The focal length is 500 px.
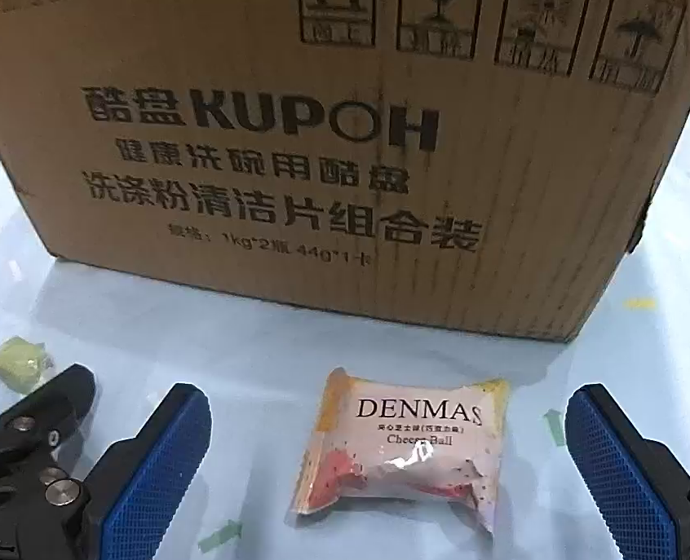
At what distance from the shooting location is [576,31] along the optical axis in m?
0.086

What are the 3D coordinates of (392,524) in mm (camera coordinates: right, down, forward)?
(13, 74, 139)

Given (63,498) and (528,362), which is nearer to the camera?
(63,498)

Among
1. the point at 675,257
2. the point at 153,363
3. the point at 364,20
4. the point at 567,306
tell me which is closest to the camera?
the point at 364,20

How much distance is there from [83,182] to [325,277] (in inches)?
3.71

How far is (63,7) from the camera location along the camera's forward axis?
10.6 centimetres

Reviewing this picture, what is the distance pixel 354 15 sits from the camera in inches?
3.78

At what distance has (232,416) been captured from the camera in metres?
0.164

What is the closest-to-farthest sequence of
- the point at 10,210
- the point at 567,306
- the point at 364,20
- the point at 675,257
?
the point at 364,20 < the point at 567,306 < the point at 675,257 < the point at 10,210

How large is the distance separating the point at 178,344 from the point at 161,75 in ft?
0.334

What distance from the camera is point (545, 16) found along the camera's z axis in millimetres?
86

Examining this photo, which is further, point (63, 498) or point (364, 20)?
point (364, 20)

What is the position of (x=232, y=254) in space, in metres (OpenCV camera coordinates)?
(-0.039, -0.009, 0.173)

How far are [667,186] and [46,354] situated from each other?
1.024 ft

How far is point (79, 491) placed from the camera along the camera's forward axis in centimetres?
7.5

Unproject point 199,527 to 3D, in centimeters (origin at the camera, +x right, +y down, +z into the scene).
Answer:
(-4.7, 7.8, 13.9)

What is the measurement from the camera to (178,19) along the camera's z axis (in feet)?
0.343

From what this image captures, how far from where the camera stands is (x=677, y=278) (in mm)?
192

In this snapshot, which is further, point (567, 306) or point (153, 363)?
point (153, 363)

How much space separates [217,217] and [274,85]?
0.057 metres

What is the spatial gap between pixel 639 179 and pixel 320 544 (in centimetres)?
13.6

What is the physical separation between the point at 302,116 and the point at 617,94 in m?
0.076

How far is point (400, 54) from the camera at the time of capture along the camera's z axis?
10.1 centimetres
